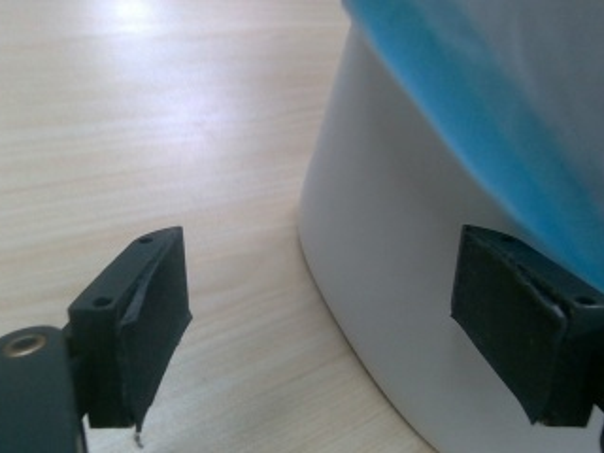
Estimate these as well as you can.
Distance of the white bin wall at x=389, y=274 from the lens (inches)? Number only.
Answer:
6.2
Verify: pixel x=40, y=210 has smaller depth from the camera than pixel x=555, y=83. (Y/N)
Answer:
N.
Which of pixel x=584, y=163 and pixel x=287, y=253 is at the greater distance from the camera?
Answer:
pixel x=287, y=253
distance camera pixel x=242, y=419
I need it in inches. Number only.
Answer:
6.2
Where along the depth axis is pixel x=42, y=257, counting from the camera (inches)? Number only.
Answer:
6.9
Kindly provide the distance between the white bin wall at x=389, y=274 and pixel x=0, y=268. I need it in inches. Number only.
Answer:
6.4
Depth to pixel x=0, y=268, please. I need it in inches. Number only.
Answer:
6.6
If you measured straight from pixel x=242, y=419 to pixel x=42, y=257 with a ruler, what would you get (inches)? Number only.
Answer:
4.4
